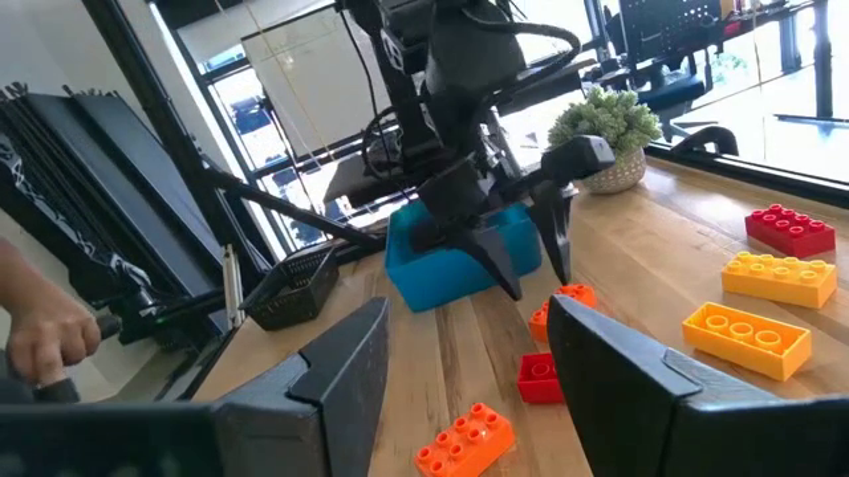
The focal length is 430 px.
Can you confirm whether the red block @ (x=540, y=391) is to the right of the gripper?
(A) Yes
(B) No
A
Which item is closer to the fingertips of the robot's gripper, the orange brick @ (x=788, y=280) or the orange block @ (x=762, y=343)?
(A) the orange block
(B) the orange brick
A
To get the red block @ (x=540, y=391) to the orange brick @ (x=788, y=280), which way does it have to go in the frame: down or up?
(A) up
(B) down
A
